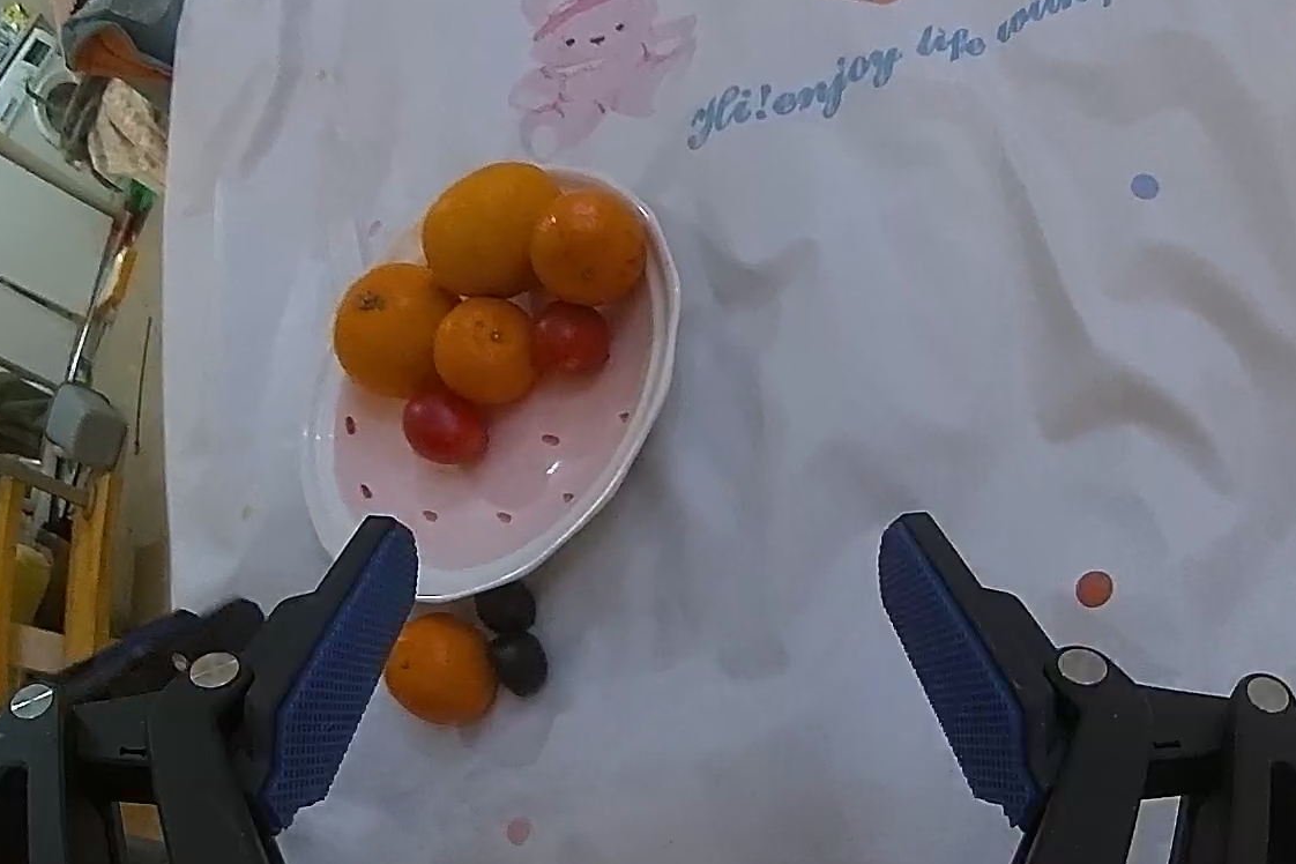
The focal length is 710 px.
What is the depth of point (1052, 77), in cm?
22.7
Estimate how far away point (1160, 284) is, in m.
0.182
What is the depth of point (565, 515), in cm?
24.0
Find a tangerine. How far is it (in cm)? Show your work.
Pixel: (389, 315)
Edge pixels: (370, 390), (407, 264)
Apparent size = sqrt((407 - 370)^2 + (390 - 264)^2) = 131 px
True size ≈ 5.8 cm
Depth = focal length * true size / apparent size = 710 * 5.8 / 131 = 31.4 cm
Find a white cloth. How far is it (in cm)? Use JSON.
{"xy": [1198, 280], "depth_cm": 17.5}
